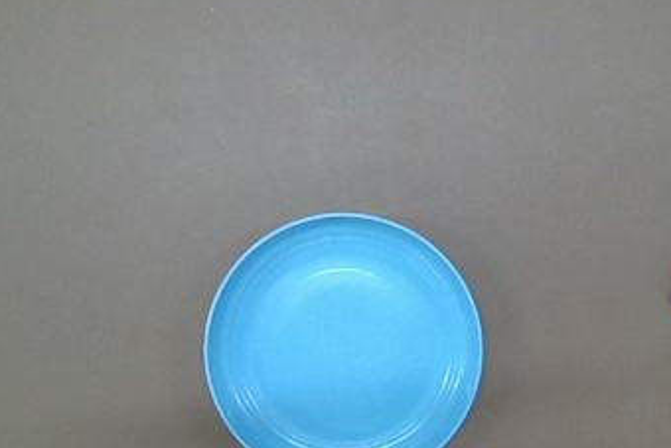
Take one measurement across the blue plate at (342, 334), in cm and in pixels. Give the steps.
True size ≈ 19.6 cm
Edges: (206, 350), (482, 350)
Size in the image = 482 − 206 = 276 px
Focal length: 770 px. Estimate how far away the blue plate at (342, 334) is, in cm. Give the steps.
Distance from the camera = focal length × true size ÷ size in the image = 770 × 19.6 ÷ 276 = 54.7 cm
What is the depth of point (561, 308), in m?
0.57
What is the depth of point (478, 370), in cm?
54.3
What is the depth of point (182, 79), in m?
0.54
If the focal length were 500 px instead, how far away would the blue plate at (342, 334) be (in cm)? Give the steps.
Distance from the camera = focal length × true size ÷ size in the image = 500 × 19.6 ÷ 276 = 35.5 cm
